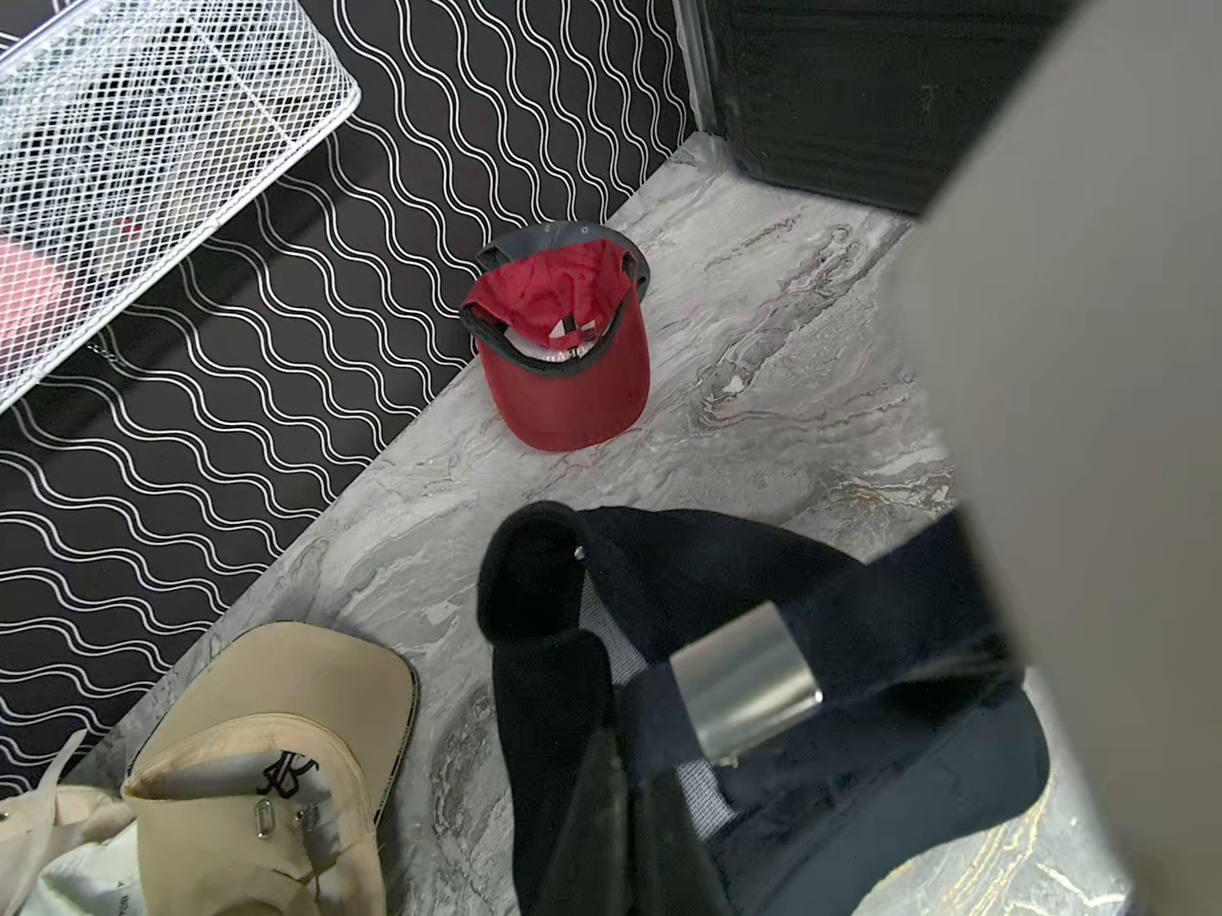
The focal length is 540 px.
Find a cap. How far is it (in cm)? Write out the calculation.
Location: (556, 300)
Edge pixels: (554, 223), (556, 451)
Span in the image = sqrt((556 - 554)^2 + (451 - 223)^2) = 228 px
Actual span: about 26.8 cm
Depth = focal length * actual span / span in the image = 540 * 26.8 / 228 = 63.5 cm
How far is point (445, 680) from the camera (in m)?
0.488
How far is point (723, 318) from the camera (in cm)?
58.6
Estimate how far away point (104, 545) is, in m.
0.523
